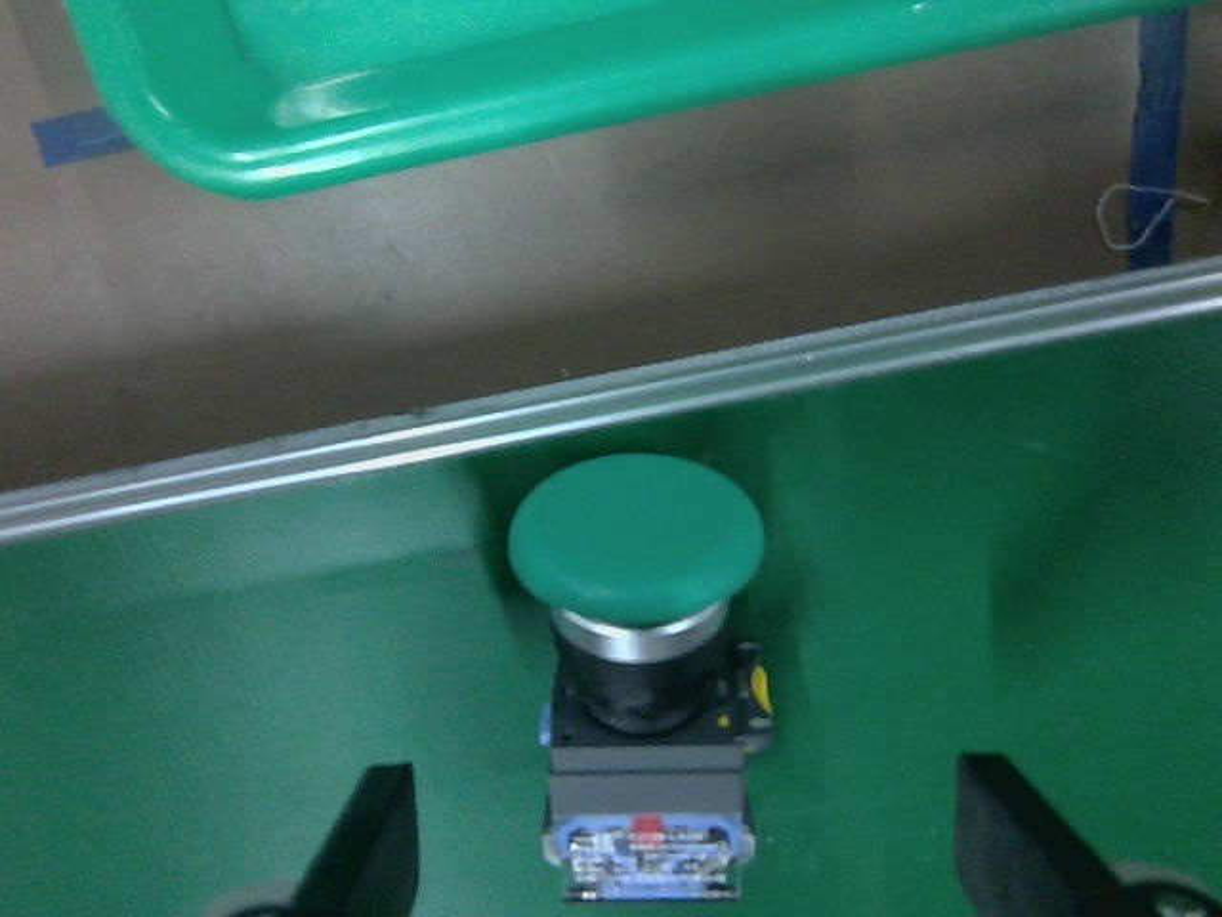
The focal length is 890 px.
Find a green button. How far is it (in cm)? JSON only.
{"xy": [625, 539], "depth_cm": 14.3}
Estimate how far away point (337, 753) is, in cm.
18.0
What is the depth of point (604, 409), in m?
0.16
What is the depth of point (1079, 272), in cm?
20.8
